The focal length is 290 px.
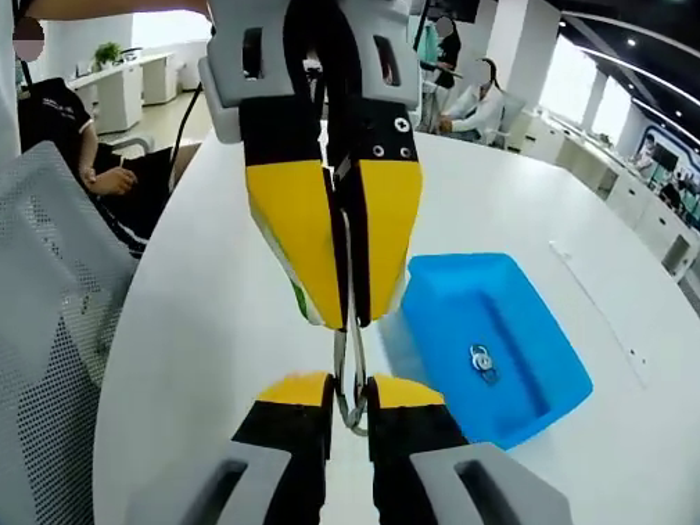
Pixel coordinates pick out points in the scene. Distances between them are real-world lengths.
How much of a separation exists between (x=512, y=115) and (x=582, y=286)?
2.271 metres

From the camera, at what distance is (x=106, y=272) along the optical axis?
209 millimetres

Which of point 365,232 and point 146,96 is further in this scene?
point 146,96

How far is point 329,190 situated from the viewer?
0.078 meters

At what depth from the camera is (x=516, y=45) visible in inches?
103.52

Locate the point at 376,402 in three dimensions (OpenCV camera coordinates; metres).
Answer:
(0.008, 0.045, 0.087)

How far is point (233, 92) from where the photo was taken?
6.9 centimetres

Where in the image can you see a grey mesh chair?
[4, 322]

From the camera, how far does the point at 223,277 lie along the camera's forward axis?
0.256 metres

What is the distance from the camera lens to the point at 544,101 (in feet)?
11.267

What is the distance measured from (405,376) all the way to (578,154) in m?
3.258

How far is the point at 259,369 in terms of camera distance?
201 mm

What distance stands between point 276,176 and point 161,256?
0.836 feet

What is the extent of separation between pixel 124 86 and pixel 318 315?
3.423m

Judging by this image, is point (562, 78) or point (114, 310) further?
point (562, 78)

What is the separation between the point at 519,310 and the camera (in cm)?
25.2

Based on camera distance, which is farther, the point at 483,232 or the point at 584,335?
the point at 483,232

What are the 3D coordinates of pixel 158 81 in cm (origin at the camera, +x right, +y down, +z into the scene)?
(-250.7, -230.1, 265.7)
